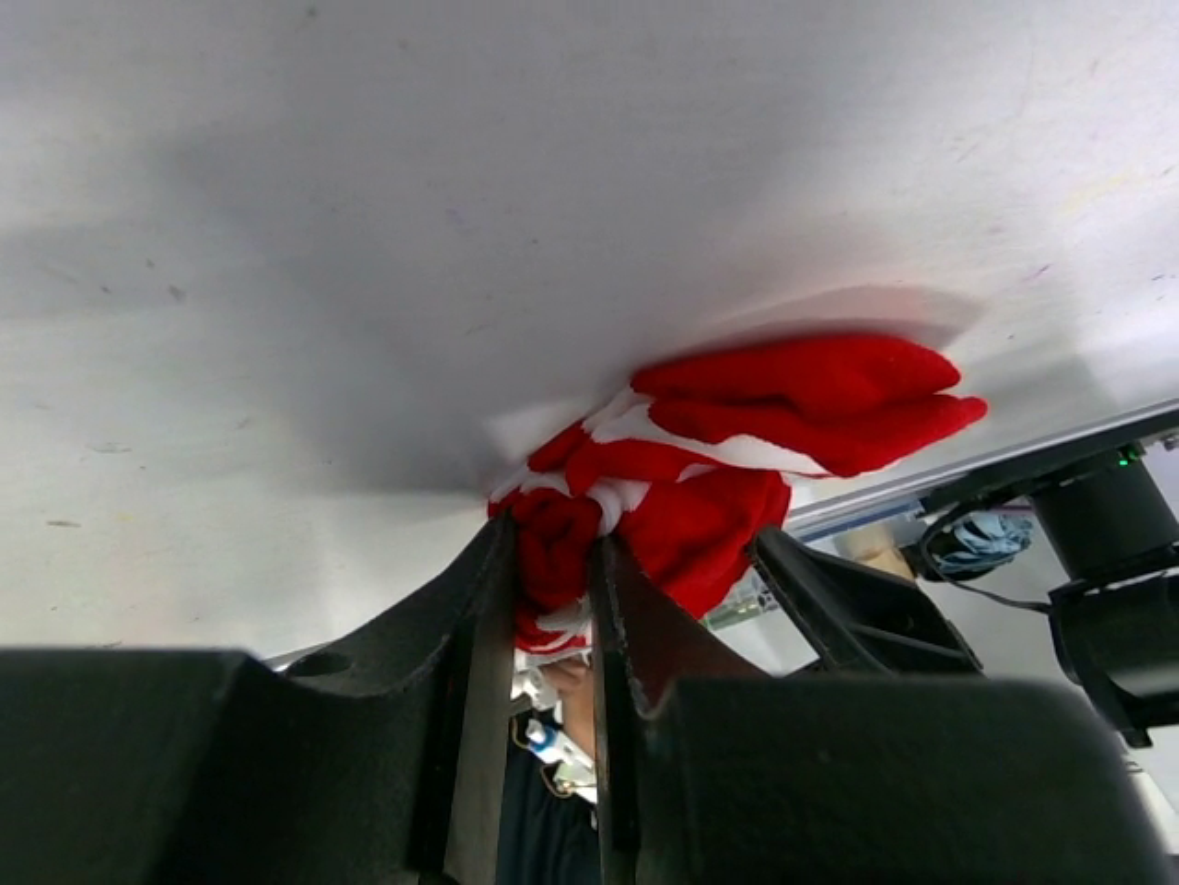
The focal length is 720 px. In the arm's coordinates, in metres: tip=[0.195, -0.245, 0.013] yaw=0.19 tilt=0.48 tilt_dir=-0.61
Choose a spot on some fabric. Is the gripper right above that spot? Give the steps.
Fabric: pixel (682, 469)
Going straight down, the gripper lands at: (558, 533)
Offset right in the picture ≈ 0.025 m
Offset up in the picture ≈ 0.015 m
Picture right, in the arm's axes = (cos(yaw), sin(yaw)) = (cos(0.19), sin(0.19)) = (0.982, 0.189)
Picture up, in the arm's axes = (-sin(yaw), cos(yaw)) = (-0.189, 0.982)
Move = offset right · picture right + offset up · picture up = 0.025 · (0.982, 0.189) + 0.015 · (-0.189, 0.982) = (0.022, 0.019) m
Target = tip + move = (0.195, -0.245) + (0.022, 0.019) = (0.217, -0.226) m
Length of the move = √(0.022² + 0.019²) = 0.029 m
Lined up (within 0.02 m)? 0.029 ≥ 0.02, so no
